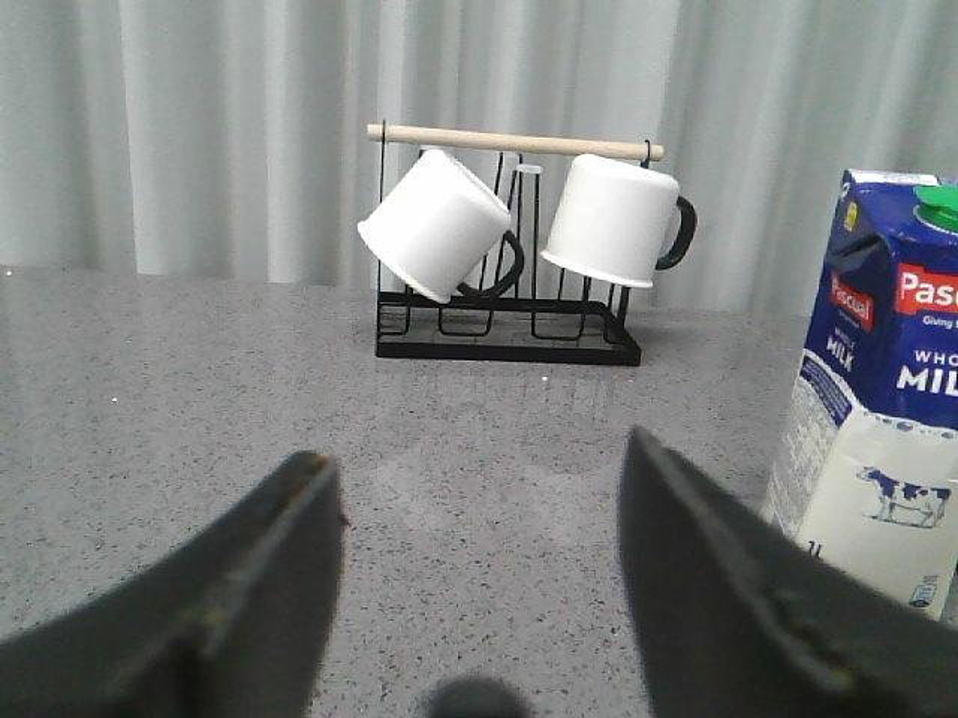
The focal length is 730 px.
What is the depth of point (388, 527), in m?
0.396
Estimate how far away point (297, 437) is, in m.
0.478
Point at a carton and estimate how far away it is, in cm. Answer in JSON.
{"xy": [862, 486], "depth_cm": 33.4}
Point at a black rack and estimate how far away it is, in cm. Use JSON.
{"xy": [520, 328], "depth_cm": 69.3}
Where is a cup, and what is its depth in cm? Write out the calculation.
Position in the image: (617, 205)
Edges: (604, 280), (642, 168)
Size in the image = √((642 − 604)² + (280 − 168)²) = 118 px
True size ≈ 8.8 cm
Depth = focal length × true size ÷ size in the image = 730 × 8.8 ÷ 118 = 54.4 cm
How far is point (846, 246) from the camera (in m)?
0.347
